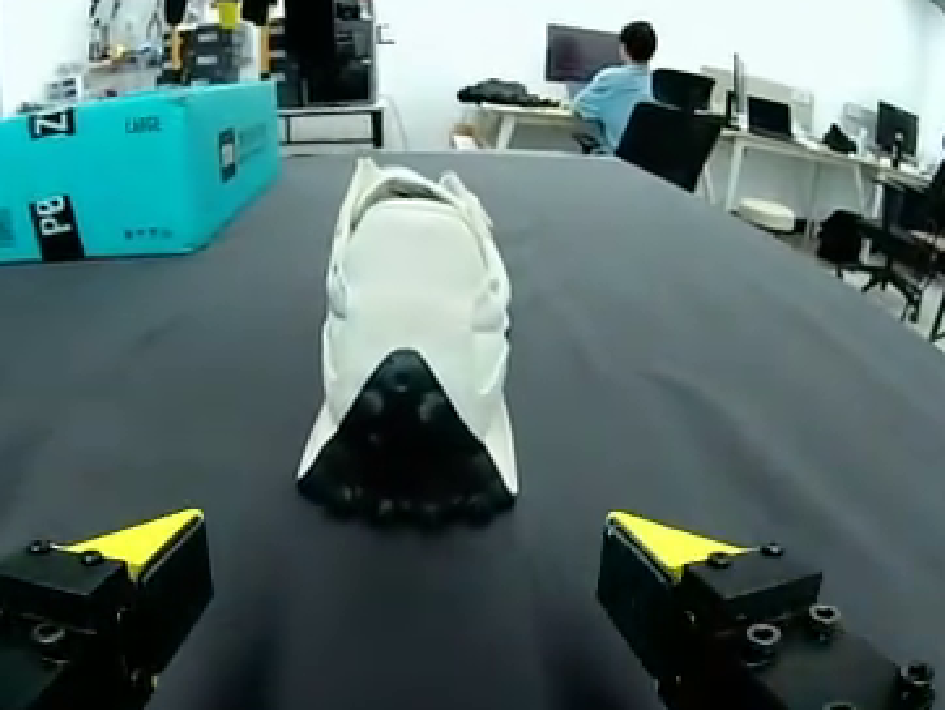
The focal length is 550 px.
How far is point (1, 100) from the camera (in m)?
2.517
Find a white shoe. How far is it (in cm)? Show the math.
Position in the image: (408, 442)
Opposite edges: (324, 332), (507, 358)
Size in the image = √((507 − 324)² + (358 − 332)²) = 185 px
Actual size ≈ 6.6 cm
Depth = focal length × actual size / size in the image = 550 × 6.6 / 185 = 19.6 cm
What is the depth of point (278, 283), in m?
0.435
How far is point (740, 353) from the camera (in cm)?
32.6
